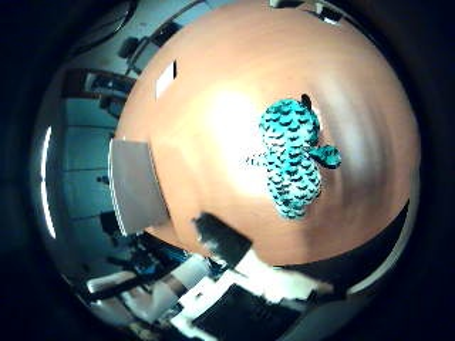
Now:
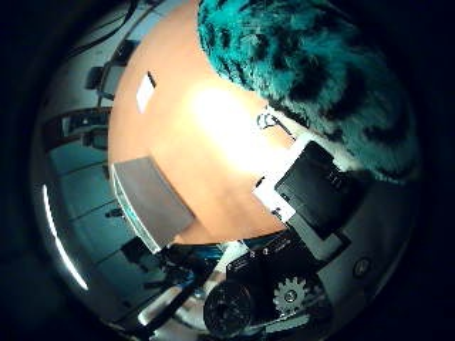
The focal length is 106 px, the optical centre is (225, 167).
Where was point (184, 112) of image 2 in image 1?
[190, 113]
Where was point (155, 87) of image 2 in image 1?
[175, 78]
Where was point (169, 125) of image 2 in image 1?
[174, 120]
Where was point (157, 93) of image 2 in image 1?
[175, 84]
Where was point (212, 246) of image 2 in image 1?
[178, 249]
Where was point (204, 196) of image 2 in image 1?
[182, 201]
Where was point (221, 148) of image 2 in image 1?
[212, 161]
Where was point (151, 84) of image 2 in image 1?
[172, 74]
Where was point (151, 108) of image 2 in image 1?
[165, 97]
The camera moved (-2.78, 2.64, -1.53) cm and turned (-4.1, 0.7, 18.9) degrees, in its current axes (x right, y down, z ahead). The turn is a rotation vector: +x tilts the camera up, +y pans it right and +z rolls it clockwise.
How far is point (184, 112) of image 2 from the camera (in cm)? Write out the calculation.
Match in image 1: (190, 113)
Lens distortion: too large to triangulate
Depth ≈ 27.4 cm
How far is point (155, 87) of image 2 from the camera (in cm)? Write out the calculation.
Match in image 1: (175, 78)
Lens distortion: too large to triangulate
Depth ≈ 30.6 cm
